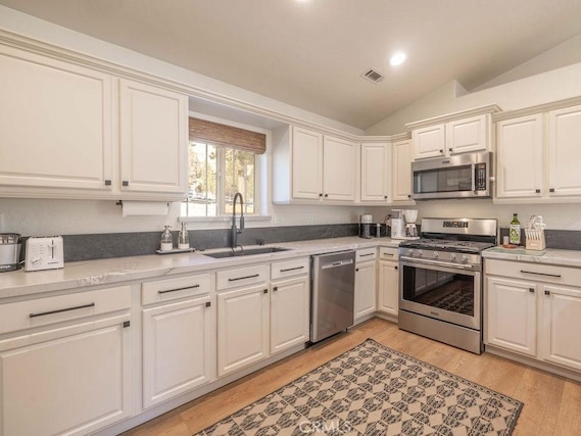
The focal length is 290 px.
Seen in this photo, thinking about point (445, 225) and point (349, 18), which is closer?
point (349, 18)

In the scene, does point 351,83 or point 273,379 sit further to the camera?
point 351,83

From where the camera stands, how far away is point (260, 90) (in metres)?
2.94

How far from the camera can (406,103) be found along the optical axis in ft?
11.9

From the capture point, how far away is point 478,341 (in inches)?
98.0

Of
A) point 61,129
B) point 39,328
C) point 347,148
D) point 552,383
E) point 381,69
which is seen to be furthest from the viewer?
point 347,148

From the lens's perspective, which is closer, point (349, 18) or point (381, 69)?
point (349, 18)

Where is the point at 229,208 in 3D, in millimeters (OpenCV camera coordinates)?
(-608, -92, 2919)

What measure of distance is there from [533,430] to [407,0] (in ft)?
9.76

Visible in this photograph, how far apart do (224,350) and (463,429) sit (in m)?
1.56

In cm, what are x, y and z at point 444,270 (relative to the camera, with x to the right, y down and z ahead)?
(148, 50, 269)

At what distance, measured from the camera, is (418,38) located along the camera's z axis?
2.52m

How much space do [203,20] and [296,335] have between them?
2549 mm

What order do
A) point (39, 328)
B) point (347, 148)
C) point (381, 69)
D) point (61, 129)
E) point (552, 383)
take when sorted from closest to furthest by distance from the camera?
point (39, 328) < point (61, 129) < point (552, 383) < point (381, 69) < point (347, 148)

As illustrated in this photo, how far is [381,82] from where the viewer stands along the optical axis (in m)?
3.12

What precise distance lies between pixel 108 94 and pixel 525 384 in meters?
3.53

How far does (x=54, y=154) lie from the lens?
1717 millimetres

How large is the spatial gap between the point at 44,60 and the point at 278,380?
8.29 feet

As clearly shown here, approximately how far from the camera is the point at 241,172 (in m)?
3.05

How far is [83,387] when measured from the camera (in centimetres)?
154

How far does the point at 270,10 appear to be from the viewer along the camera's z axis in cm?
209

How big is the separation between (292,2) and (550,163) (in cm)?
252

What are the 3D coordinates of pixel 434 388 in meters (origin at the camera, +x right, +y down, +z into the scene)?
(1.04, 1.22, 2.02)
